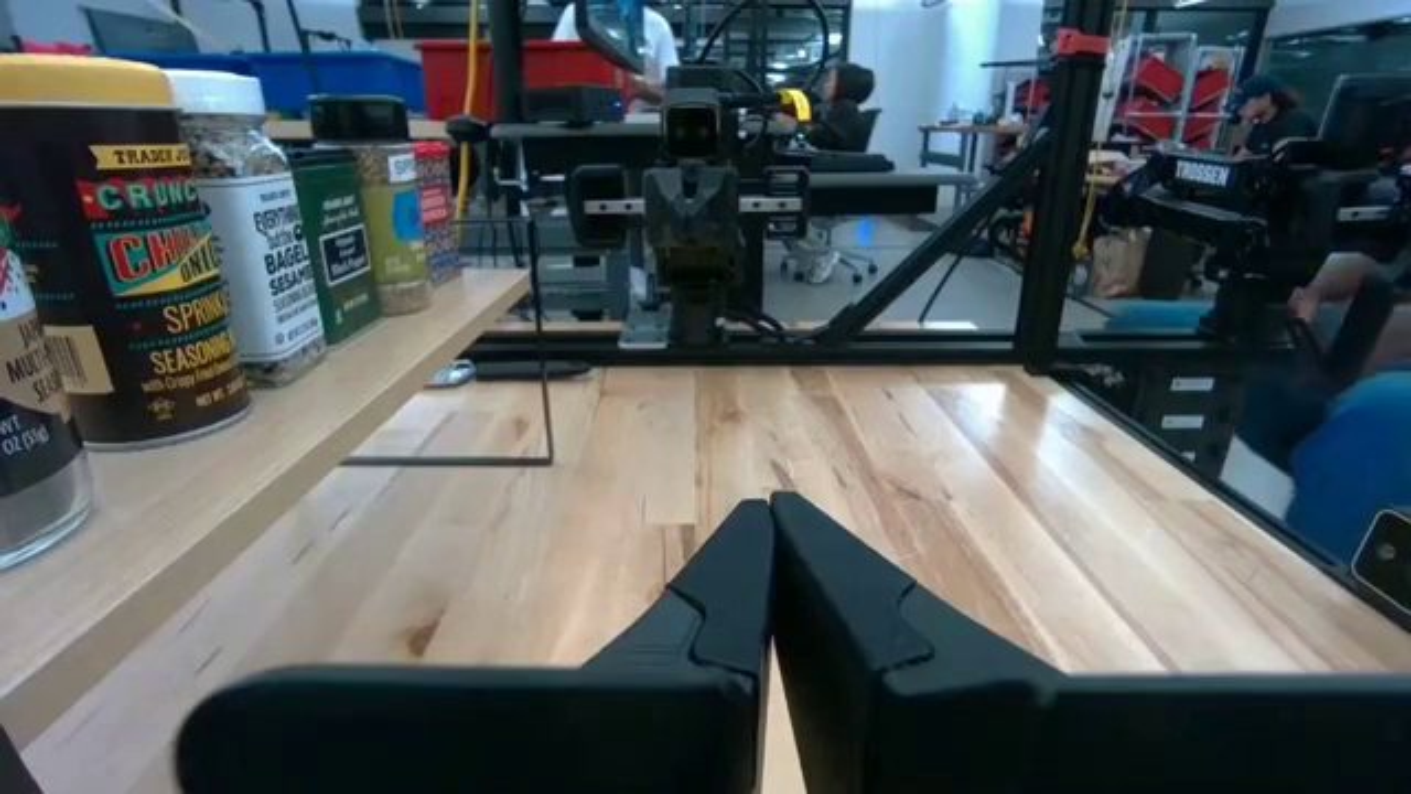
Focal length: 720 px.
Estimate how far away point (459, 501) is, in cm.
49.6
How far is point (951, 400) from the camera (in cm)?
67.8
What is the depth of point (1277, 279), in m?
0.755
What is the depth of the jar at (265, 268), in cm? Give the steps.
Real span ≈ 10.8 cm
Opposite edges: (216, 74), (294, 380)
Apparent span = √((294 - 216)² + (380 - 74)²) = 316 px
Depth = focal length × real span / apparent span = 720 × 10.8 / 316 = 24.6 cm
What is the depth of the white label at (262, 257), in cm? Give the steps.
Real span ≈ 6.4 cm
Opposite edges: (244, 179), (286, 355)
Apparent span = √((286 - 244)² + (355 - 179)²) = 181 px
Depth = focal length × real span / apparent span = 720 × 6.4 / 181 = 25.5 cm
